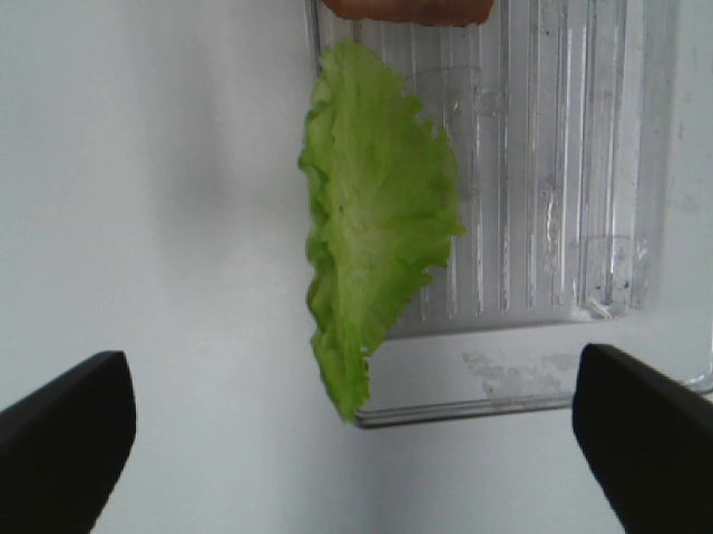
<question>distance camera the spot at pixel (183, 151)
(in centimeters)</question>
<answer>20.6 centimeters.</answer>
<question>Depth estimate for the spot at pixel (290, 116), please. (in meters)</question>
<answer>0.206 meters.</answer>
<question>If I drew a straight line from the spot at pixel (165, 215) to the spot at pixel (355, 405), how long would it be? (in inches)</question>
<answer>4.3 inches.</answer>
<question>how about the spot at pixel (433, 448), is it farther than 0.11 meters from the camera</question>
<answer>Yes.</answer>
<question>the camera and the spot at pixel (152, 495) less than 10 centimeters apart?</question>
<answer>No.</answer>
